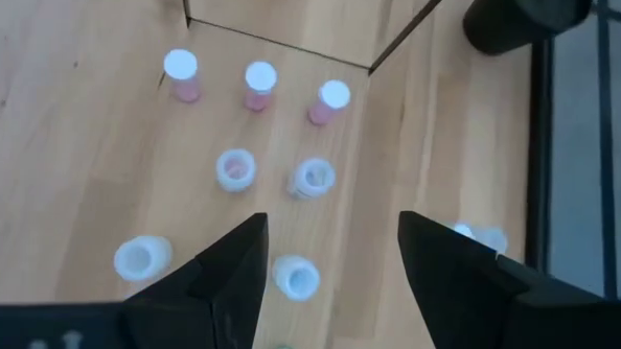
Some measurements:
Camera-to-point at (361,69) range? 385 millimeters
Find the real distance, not the image one, between the point at (388,285) and the point at (532,218). 220 millimeters
I wonder if the point at (380,102) is further away from the camera than the point at (154,265). yep
am i right that the point at (532,218) is further from camera than the point at (128,220) yep
does the point at (81,205) exceed 210 millimeters in distance from the camera yep
dist the point at (361,69) to the point at (81,205)? 327 millimeters
What's the distance to the point at (388,285) from the camera position? 395 millimeters
